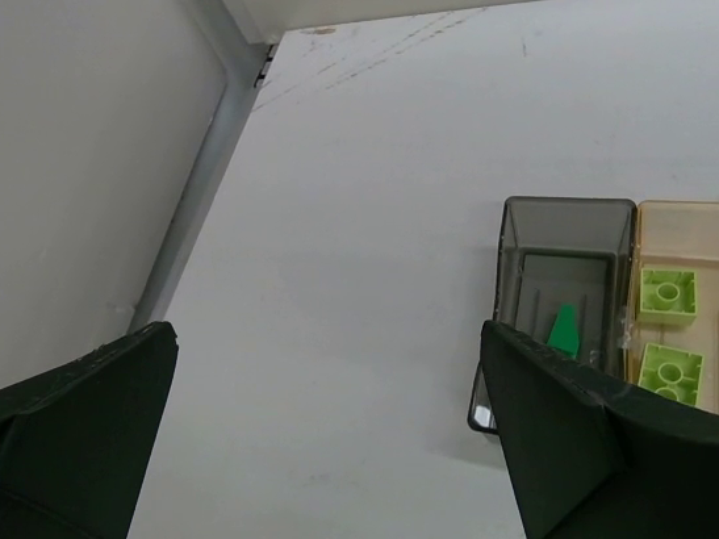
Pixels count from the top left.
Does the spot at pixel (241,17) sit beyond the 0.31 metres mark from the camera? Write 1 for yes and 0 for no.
1

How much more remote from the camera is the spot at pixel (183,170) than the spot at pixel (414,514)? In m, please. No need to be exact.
0.31 metres

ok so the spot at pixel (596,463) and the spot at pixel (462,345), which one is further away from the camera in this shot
the spot at pixel (462,345)

